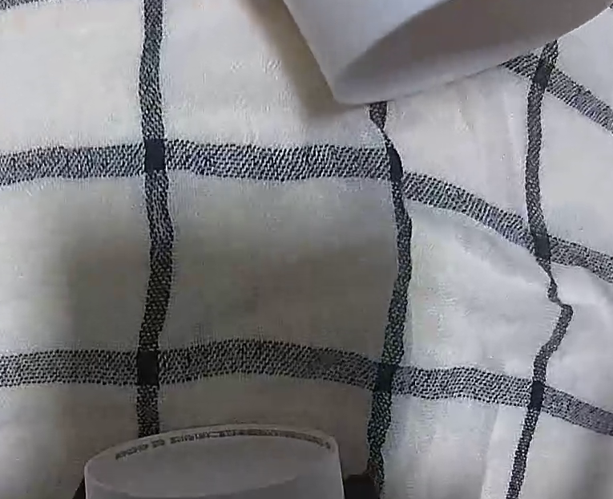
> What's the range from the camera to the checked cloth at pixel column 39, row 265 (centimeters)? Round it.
11 cm
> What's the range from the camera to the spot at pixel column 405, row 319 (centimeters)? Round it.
12 cm
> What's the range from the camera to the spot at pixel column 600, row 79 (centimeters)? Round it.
13 cm
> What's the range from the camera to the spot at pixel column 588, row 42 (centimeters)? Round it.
13 cm
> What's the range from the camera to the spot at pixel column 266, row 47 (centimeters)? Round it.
12 cm
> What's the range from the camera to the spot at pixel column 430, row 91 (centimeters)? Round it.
12 cm
